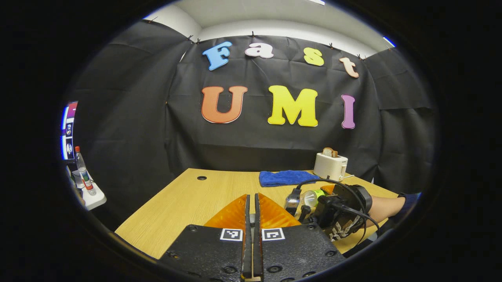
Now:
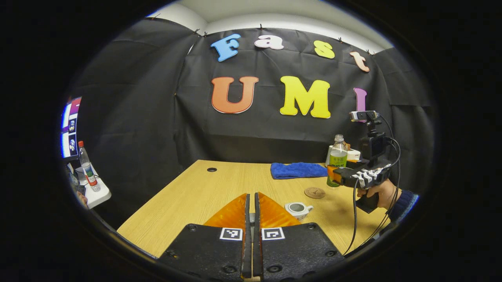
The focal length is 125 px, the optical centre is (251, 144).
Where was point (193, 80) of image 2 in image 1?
[184, 89]
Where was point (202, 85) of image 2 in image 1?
[193, 94]
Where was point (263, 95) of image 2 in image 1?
[252, 105]
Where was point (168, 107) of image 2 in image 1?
[160, 116]
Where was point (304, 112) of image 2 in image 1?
[291, 122]
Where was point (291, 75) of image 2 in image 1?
[280, 84]
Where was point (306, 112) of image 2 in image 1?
[293, 121]
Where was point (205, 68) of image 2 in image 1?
[196, 77]
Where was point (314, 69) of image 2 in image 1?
[303, 77]
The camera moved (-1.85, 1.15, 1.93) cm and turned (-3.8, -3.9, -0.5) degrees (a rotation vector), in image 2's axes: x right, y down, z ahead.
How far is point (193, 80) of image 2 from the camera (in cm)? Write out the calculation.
Same point in image 1: (184, 89)
Lens distortion: too large to triangulate
Depth ≈ 70.5 cm
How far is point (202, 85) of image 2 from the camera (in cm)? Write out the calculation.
Same point in image 1: (193, 94)
Lens distortion: too large to triangulate
Depth ≈ 72.0 cm
